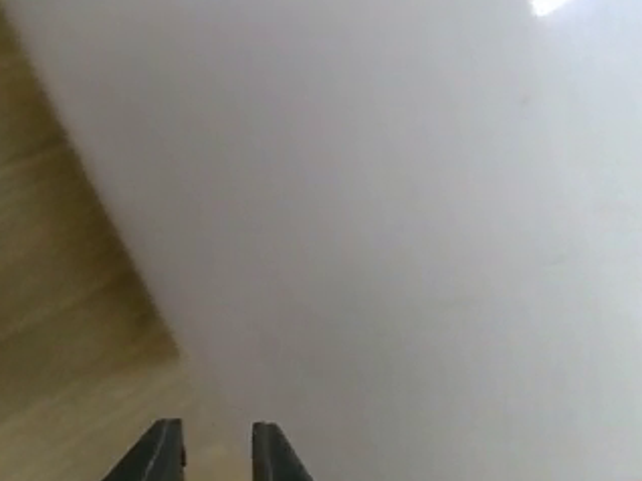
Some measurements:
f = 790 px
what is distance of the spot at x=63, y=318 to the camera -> Close to 12.0 inches.
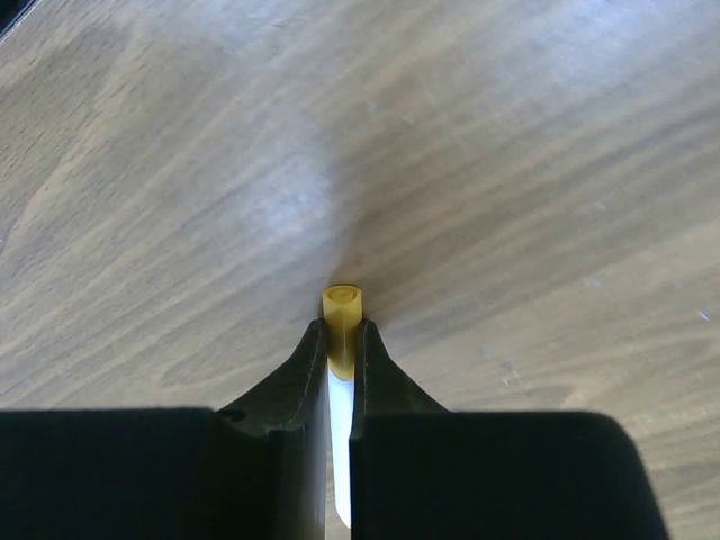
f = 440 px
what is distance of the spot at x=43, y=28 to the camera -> Close to 4.5 inches.
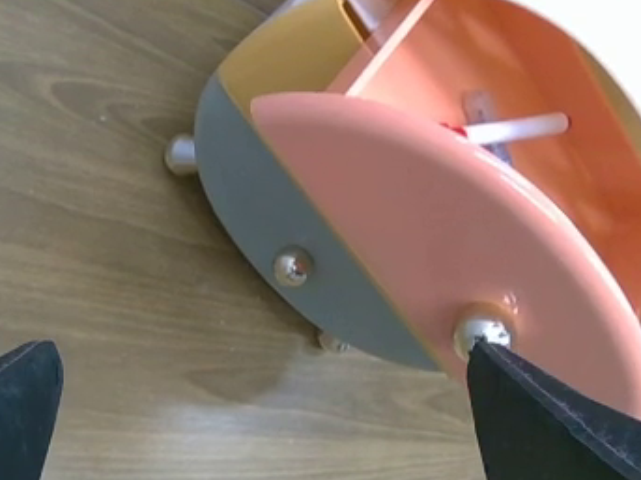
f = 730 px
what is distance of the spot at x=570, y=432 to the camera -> Close to 3.8 inches.
